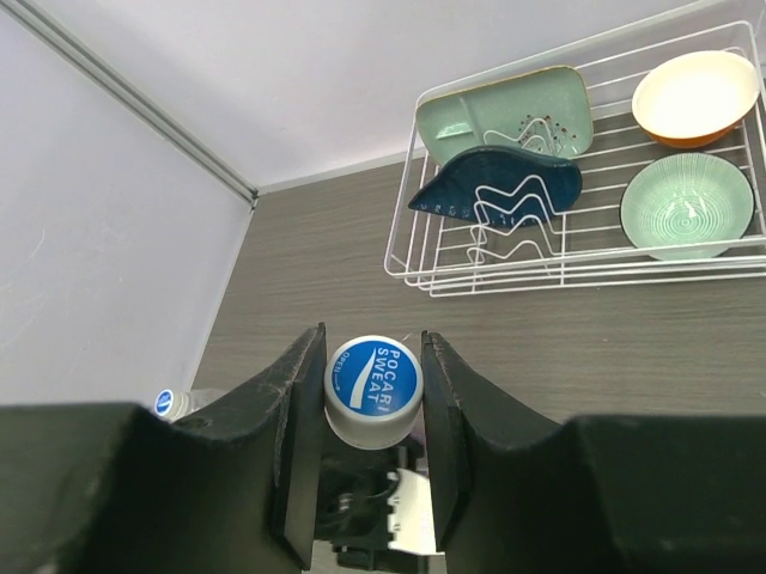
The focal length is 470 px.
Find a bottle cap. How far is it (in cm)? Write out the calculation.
Pixel: (374, 376)
Endpoints: (374, 336), (374, 449)
Size in the image = 449 - 336 = 113 px
Real size ≈ 3.2 cm
Distance = focal length · real size / size in the image = 470 · 3.2 / 113 = 13.3 cm
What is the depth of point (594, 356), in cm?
50.9
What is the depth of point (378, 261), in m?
0.74
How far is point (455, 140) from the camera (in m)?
0.66
